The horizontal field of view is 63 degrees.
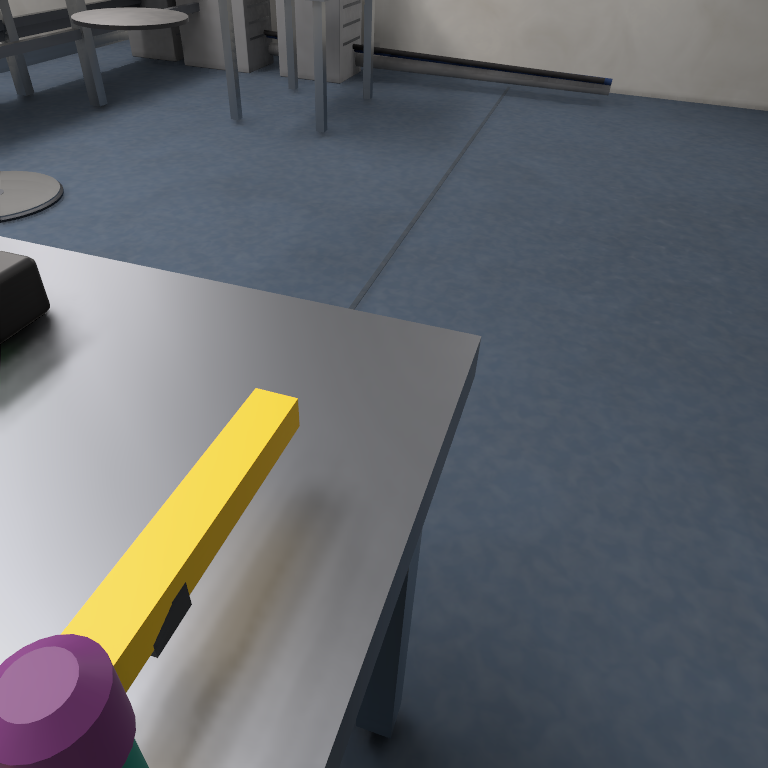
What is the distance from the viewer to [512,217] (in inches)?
107.57

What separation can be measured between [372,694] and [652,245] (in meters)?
2.237

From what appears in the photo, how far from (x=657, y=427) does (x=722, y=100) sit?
152.24 inches

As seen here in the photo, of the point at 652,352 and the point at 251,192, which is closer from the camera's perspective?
the point at 652,352

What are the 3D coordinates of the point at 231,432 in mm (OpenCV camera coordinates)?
(-91, 29, 371)

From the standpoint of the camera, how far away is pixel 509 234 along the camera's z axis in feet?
8.506

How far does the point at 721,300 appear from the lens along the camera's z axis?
2.226 metres

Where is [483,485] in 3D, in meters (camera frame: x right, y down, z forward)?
(0.238, 0.242, 1.480)

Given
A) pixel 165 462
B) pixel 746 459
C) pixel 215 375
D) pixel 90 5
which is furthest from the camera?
pixel 90 5

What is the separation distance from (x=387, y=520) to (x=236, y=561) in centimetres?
10.3

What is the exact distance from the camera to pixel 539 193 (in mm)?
2969

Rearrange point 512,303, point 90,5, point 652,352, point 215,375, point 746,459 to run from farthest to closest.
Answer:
point 90,5
point 512,303
point 652,352
point 746,459
point 215,375

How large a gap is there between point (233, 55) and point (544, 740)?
11.750 feet

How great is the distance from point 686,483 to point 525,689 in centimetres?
70.3

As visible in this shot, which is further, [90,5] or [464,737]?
[90,5]

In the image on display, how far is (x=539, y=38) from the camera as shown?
4546mm

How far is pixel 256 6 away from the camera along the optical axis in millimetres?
4514

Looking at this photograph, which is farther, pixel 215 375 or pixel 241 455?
pixel 215 375

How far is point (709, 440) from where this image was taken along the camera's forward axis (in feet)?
5.370

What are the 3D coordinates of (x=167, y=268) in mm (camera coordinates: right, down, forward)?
(-786, -419, 2249)

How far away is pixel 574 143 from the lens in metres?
3.606

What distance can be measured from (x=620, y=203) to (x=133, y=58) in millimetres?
4033

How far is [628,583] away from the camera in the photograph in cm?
128.2
